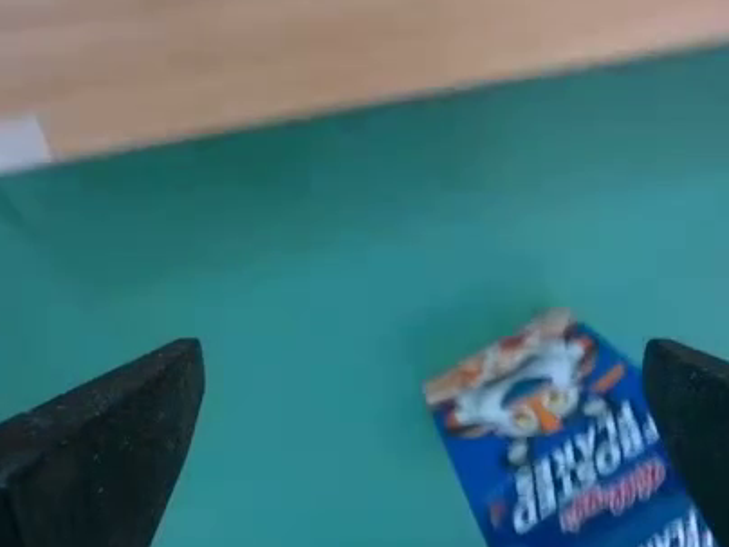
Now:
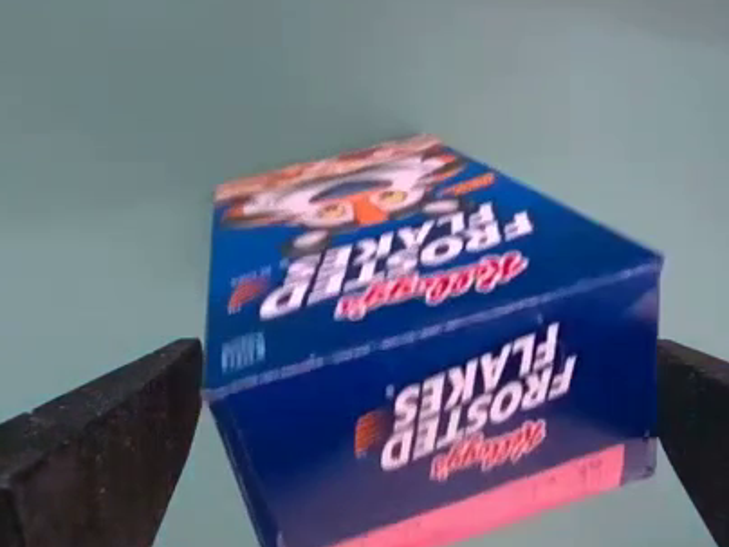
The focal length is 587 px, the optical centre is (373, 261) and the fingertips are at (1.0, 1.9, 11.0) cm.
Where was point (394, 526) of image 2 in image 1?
out of view
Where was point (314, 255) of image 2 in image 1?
[526, 468]
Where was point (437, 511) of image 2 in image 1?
out of view
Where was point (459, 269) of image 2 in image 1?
[624, 479]
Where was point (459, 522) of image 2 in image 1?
out of view
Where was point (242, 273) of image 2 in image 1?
[487, 490]
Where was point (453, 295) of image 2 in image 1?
[627, 505]
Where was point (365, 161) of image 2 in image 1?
[523, 350]
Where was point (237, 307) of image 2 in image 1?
[498, 524]
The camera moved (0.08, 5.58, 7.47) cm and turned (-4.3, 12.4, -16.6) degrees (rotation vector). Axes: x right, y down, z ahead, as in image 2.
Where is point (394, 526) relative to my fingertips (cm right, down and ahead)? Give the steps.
In image 1: out of view, so can't triangulate
Estimated depth ≈ 9.3 cm
Right of the camera = (x - centre x) · depth / focal length = (394 - 373) · 9.3 / 587 = 0.3 cm
Down from the camera = (y - centre y) · depth / focal length = (526 - 261) · 9.3 / 587 = 4.2 cm
From the fingertips = (right, down, depth) - fingertips = (0.3, 4.2, 9.3) - (1.0, 1.9, 11.0) = (-0.7, 2.3, -1.7) cm
Between the fingers? maybe
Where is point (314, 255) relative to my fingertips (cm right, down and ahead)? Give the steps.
In image 1: (526, 468)
Lens distortion: small
Corrected for the turn = (526, 468) rotated by (4.3, -12.4, 16.6) degrees = (340, 432)
Shift in y = 432 - 255 = 177 px
Pixels from centre = 432 - 261 = 171 px
Depth = (focal length · move down - pixels from centre · move ahead) / shift = (587 · 5.58 - 171 · 7.47) / 177 = (3275.46 - 1277.37) / 177 = 1998.09 / 177 = 11.3 cm
Right of the camera = (x - centre x) · depth / focal length = (314 - 373) · 11.3 / 587 = -1.1 cm
Down from the camera = (y - centre y) · depth / focal length = (255 - 261) · 11.3 / 587 = -0.1 cm
From the fingertips = (right, down, depth) - fingertips = (-1.1, -0.1, 11.3) - (1.0, 1.9, 11.0) = (-2.1, -2.0, 0.3) cm
Between the fingers? no
